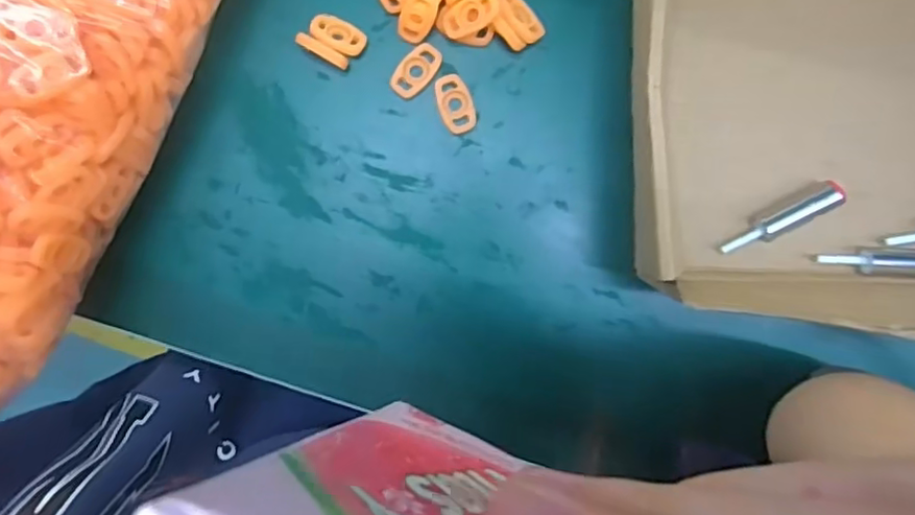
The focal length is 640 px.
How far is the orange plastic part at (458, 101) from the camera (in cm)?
35.4
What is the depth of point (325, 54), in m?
0.355
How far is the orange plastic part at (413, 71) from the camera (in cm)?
35.7
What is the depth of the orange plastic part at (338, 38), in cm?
36.0
